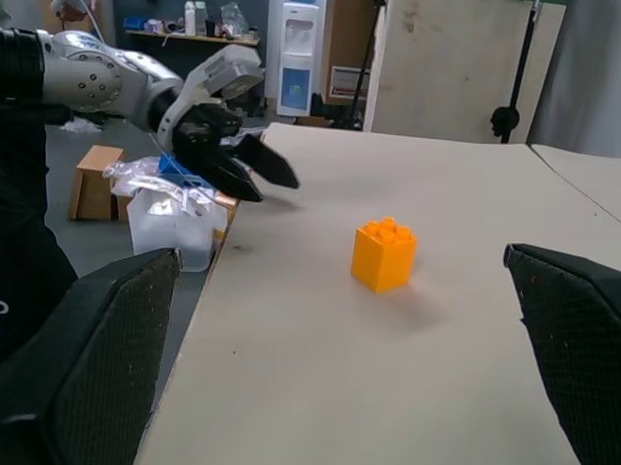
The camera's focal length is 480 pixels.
Which object has the greater depth, point (346, 251) or point (338, 346)?
point (346, 251)
Which is the far one, point (396, 262) or point (148, 82)?
point (148, 82)
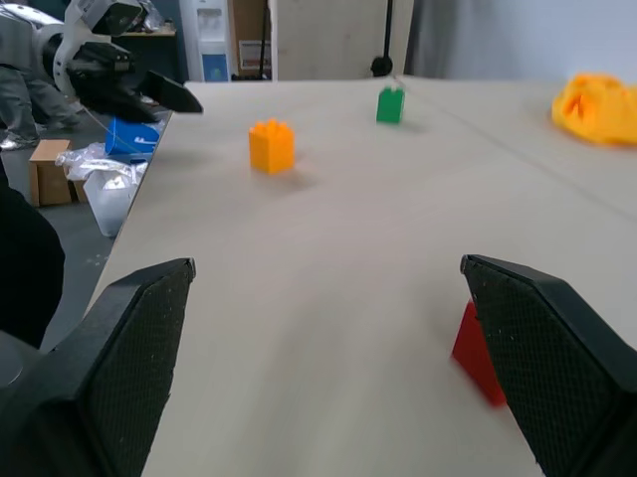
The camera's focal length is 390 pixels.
Which object has the greater depth, point (88, 87) or point (433, 358)?
point (88, 87)
Which is the far one, point (386, 121) or point (533, 373)?
point (386, 121)
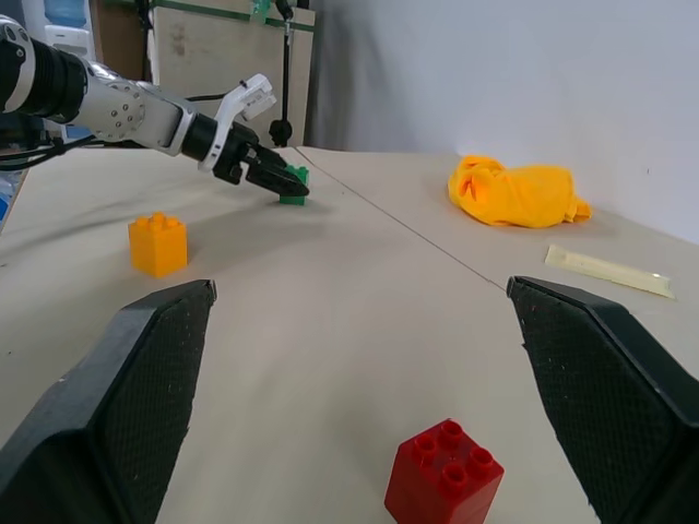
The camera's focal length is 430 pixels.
Which object has the greater depth, point (83, 364) or point (57, 181)?
point (57, 181)
Which is the far one, point (391, 374) or point (221, 23)?
point (221, 23)
